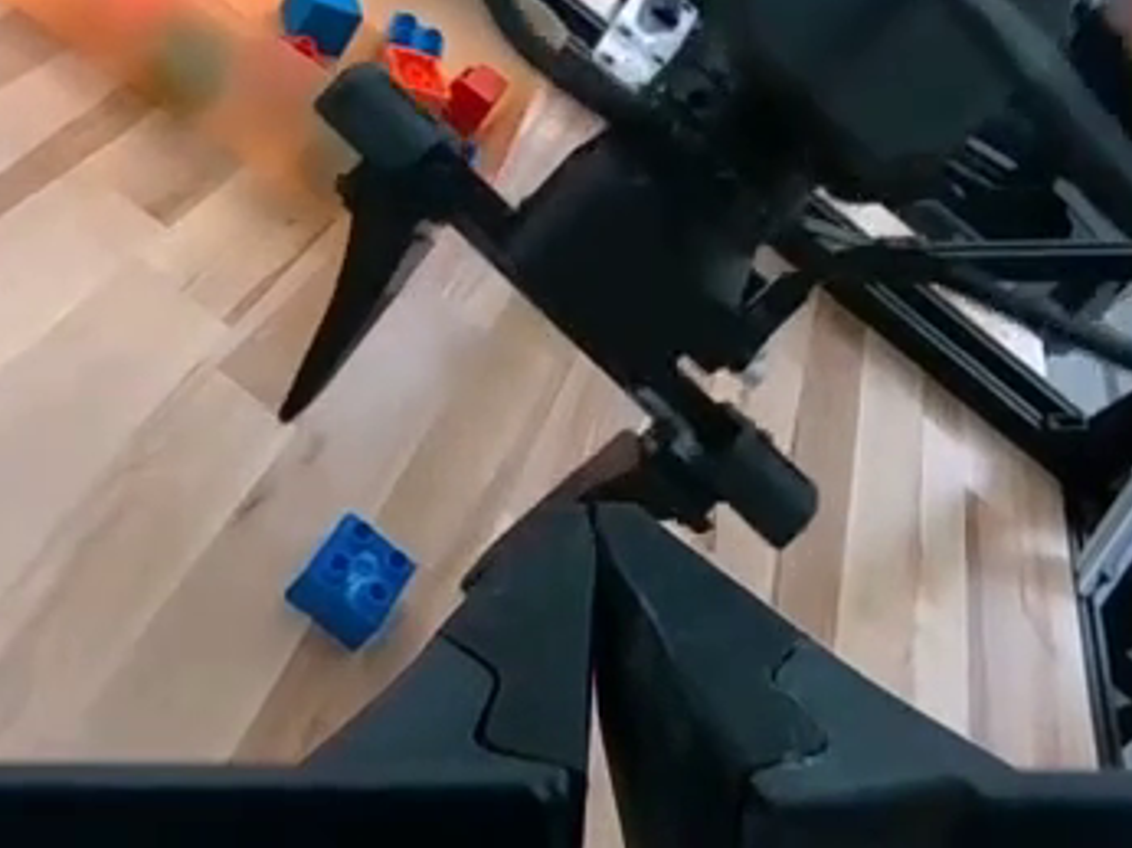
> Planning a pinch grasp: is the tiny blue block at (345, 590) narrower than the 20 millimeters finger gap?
no
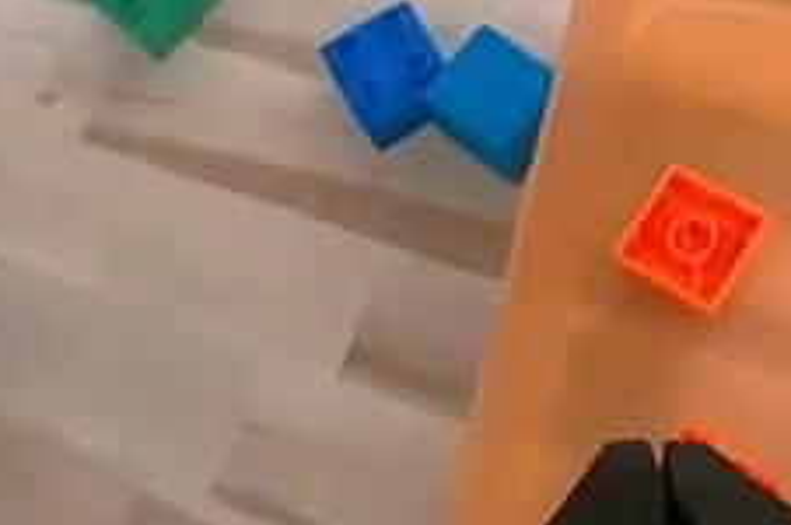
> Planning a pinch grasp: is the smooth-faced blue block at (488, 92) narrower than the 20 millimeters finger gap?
no
